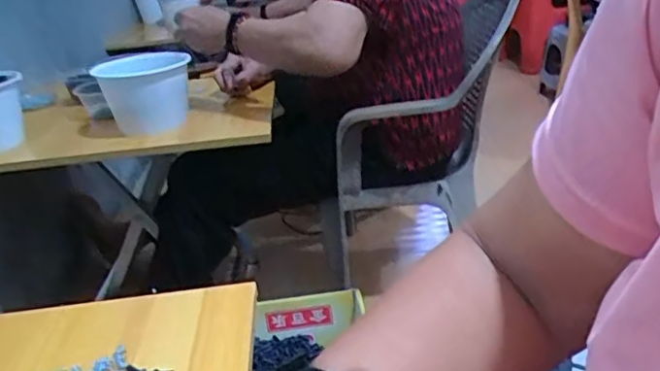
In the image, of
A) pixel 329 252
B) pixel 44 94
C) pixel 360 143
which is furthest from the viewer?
pixel 329 252

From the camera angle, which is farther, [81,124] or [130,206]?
[130,206]

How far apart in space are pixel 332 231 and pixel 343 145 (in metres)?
0.639

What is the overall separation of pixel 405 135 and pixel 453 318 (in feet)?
2.629

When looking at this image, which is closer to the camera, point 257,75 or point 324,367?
point 324,367

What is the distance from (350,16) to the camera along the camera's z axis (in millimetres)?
880

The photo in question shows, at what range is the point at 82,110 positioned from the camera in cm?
111.8

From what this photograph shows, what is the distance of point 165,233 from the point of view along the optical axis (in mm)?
1235

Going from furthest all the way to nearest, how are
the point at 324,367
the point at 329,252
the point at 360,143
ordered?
the point at 329,252
the point at 360,143
the point at 324,367

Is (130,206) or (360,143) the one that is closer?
(360,143)

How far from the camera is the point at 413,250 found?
5.261 feet

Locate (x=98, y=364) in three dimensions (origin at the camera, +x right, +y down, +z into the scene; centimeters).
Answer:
(-18.1, 14.0, 45.5)

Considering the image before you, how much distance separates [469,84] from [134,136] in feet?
1.873

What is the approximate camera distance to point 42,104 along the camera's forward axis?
1191 mm

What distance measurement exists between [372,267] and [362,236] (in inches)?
3.78

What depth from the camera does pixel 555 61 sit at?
8.313 feet

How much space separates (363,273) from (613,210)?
1299mm

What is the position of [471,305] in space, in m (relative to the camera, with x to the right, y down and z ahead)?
(0.072, 0.061, 0.296)

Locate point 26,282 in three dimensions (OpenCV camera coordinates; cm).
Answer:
(-66.4, 21.1, 127.2)

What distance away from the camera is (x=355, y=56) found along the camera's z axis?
93.9 centimetres

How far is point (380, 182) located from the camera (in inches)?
43.71

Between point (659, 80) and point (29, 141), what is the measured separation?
3.280ft

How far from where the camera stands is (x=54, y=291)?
1.342 meters
